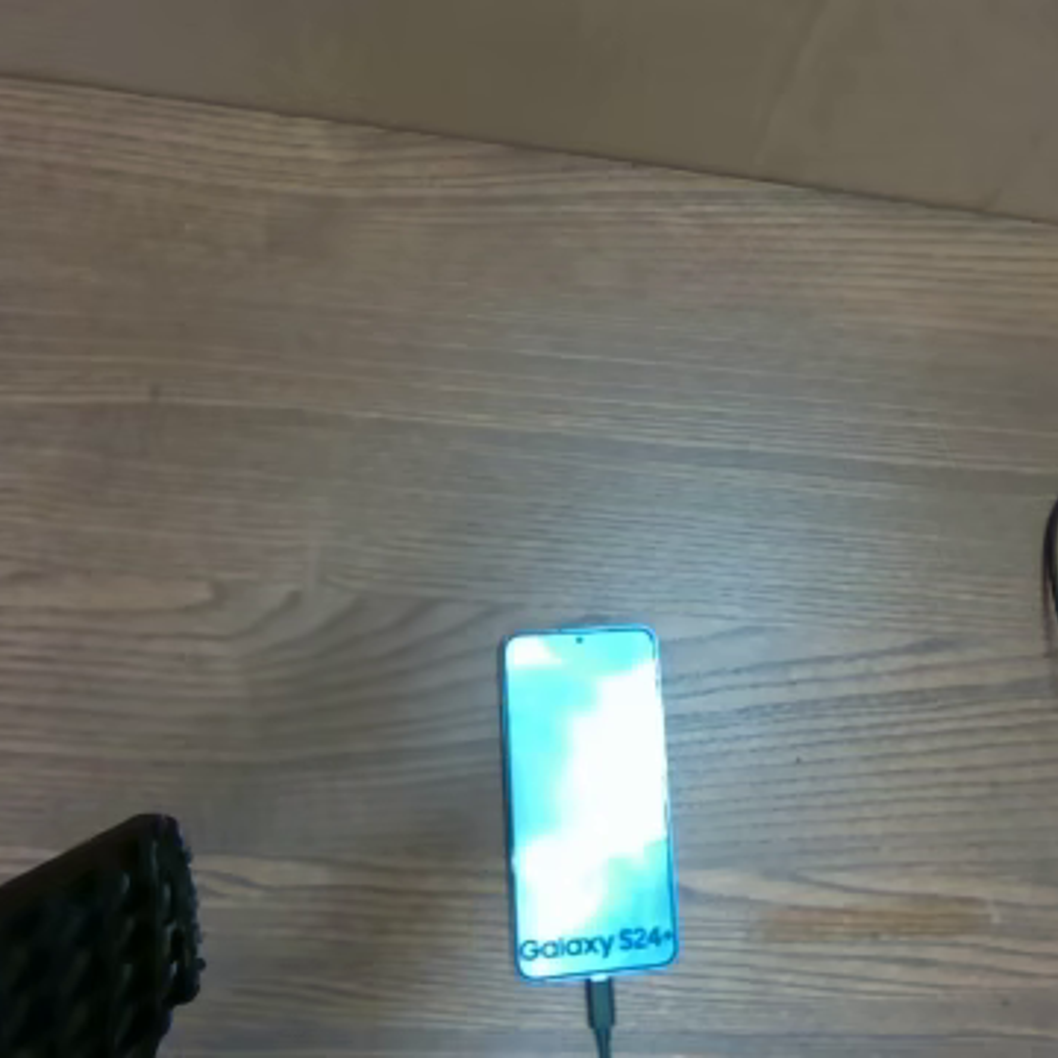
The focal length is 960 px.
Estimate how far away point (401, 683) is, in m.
0.458
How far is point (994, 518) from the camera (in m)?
0.529
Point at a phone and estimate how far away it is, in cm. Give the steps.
Location: (580, 674)
Edge pixels: (577, 629), (598, 975)
Span in pixels = √((598 - 577)² + (975 - 629)²) = 347 px
Actual span ≈ 16.0 cm
Depth = focal length · actual span / span in pixels = 960 · 16.0 / 347 = 44.3 cm
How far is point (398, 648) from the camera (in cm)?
46.1
